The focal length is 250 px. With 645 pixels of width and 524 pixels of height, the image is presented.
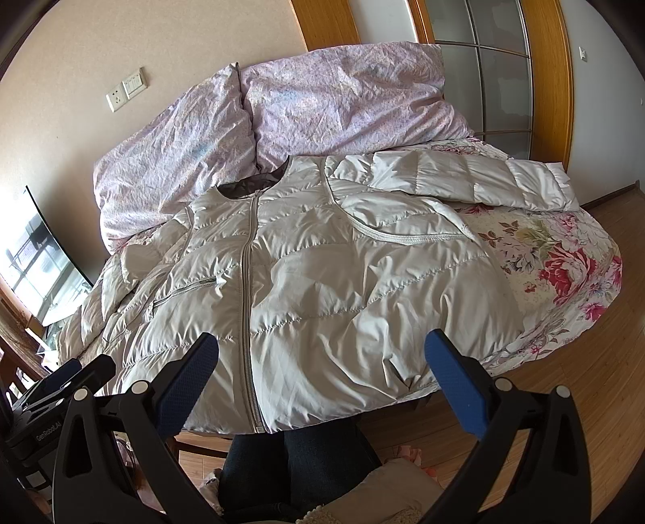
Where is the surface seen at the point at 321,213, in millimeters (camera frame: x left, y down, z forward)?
(0, -70, 352)

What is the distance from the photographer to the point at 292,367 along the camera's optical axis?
0.640 feet

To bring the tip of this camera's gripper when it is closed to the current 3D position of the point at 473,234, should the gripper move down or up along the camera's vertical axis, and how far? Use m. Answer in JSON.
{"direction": "up", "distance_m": 0.067}

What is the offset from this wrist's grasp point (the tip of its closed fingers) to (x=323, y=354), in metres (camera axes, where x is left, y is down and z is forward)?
(0.000, 0.042, 0.073)

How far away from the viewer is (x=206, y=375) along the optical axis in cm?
9.6

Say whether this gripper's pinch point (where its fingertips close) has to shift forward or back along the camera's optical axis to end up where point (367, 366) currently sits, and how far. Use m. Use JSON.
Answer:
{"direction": "forward", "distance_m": 0.058}

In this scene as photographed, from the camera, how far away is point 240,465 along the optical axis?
316mm

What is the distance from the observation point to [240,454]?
340 millimetres

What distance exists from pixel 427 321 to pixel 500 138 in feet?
4.84

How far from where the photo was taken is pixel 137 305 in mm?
314

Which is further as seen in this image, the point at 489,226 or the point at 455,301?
the point at 489,226

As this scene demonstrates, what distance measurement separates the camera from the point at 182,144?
541mm

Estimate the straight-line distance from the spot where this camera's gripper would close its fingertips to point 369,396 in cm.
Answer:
9.3

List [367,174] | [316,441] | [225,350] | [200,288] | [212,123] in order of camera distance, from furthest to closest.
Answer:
[212,123]
[367,174]
[316,441]
[200,288]
[225,350]

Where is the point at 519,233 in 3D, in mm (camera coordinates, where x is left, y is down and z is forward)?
(-280, -41, 269)

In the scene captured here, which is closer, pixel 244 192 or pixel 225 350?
pixel 225 350

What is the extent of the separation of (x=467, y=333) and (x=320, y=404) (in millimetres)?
134

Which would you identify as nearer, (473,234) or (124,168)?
(473,234)

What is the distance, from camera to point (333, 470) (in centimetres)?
26.8

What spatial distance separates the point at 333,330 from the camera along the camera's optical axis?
217mm

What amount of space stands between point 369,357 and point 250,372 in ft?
0.36

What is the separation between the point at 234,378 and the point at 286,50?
0.80 m

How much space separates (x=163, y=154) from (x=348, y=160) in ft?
1.70

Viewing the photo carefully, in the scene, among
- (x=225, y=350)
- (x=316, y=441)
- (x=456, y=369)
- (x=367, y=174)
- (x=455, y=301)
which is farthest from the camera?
(x=367, y=174)

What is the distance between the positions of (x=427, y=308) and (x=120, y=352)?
39.5cm

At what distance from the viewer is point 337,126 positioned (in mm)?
535

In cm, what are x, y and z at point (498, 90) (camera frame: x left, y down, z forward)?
(-95.3, -92.6, 83.1)
